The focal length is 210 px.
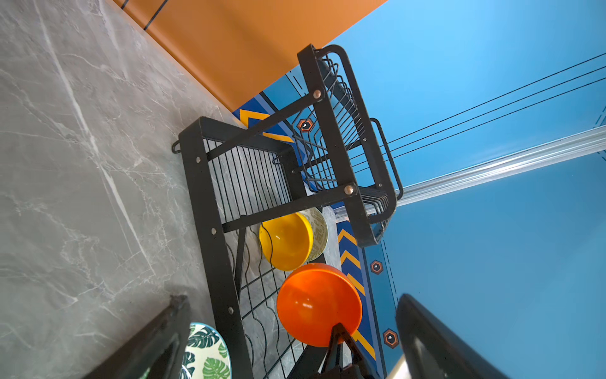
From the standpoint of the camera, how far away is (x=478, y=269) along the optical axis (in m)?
0.61

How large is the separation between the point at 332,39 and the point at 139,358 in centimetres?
46.1

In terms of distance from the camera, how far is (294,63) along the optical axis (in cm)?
42.4

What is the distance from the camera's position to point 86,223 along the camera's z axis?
219 mm

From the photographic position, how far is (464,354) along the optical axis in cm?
6.5

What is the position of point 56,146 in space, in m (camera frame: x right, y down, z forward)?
(-0.246, -0.039, 0.217)

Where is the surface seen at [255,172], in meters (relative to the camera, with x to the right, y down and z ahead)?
(-0.094, -0.029, 0.485)

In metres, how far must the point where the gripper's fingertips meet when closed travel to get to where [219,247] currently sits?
0.21

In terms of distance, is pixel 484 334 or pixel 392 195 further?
pixel 484 334

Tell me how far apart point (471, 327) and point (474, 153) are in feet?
1.51

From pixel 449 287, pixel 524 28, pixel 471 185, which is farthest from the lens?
pixel 471 185

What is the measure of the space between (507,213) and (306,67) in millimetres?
755

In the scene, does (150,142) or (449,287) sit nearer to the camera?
(150,142)

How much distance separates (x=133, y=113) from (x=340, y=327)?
0.40m

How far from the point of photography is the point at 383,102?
503 millimetres

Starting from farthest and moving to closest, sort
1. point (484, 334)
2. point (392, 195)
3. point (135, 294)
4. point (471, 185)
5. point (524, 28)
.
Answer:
point (471, 185), point (484, 334), point (524, 28), point (135, 294), point (392, 195)

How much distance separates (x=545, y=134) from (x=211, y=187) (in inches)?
34.09

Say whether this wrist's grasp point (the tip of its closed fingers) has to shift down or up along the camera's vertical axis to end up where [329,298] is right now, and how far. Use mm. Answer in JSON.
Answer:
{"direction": "down", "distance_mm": 95}

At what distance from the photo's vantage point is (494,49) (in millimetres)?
415

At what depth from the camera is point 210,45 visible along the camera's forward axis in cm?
39.7

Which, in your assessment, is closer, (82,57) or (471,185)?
(82,57)

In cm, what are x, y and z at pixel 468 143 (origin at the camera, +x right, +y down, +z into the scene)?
(49.8, -11.6, 61.3)

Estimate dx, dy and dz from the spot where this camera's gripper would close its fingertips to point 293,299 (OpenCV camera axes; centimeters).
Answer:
(-0.5, 9.7, 20.0)

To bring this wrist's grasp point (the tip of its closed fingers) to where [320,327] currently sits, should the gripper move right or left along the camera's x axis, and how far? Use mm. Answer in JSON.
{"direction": "right", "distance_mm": 34}

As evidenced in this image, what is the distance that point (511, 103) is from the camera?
1.668 feet

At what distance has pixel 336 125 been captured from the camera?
0.684ft

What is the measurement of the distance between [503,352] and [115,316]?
0.80m
